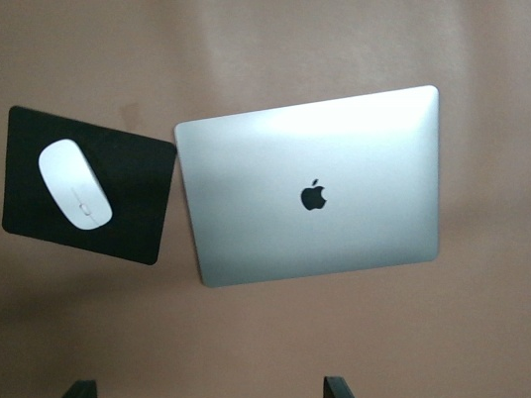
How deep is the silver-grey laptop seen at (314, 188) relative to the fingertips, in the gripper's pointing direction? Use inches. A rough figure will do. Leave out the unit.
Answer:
12
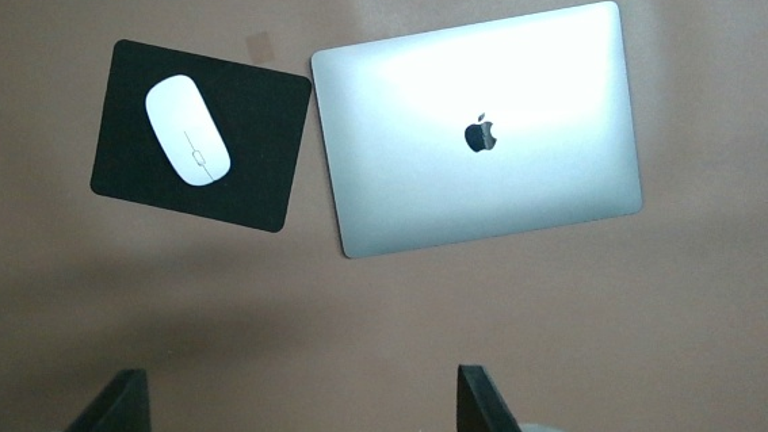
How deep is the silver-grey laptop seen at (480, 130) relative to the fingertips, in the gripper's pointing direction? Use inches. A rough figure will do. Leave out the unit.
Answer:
14
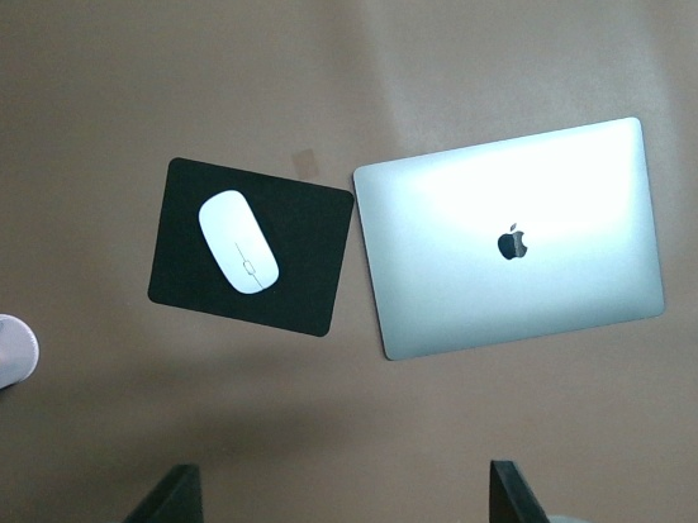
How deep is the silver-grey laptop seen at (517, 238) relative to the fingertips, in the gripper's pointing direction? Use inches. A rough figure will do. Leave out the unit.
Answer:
14
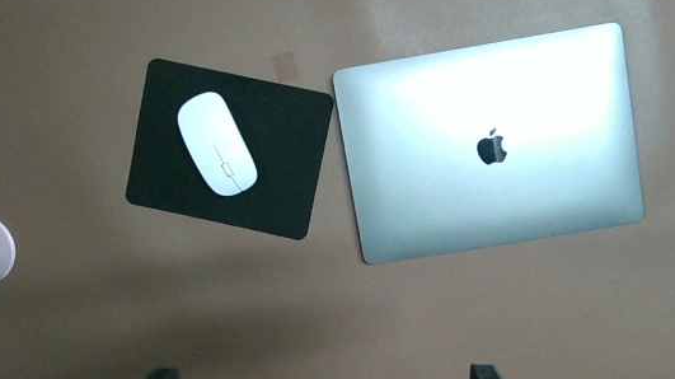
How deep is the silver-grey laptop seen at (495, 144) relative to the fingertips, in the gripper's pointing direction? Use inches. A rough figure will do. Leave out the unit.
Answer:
14
